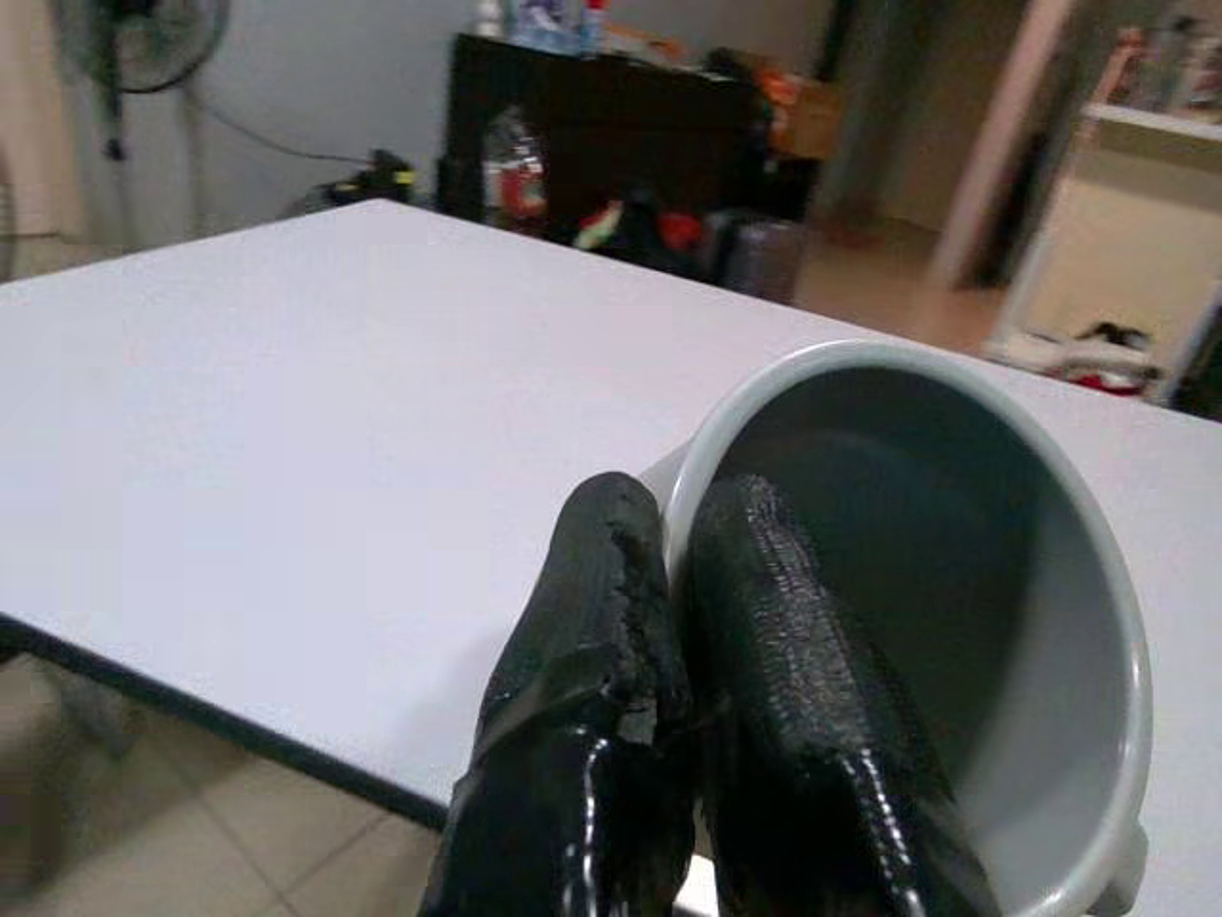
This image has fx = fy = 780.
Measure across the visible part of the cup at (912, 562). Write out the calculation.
Actual size: about 6.6 cm
Endpoints: (737, 390), (1143, 789)
Apparent size = sqrt((1143 - 737)^2 + (789 - 390)^2) = 569 px
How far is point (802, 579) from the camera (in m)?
0.068
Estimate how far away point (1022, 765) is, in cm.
10.1
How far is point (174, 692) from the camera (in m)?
0.276
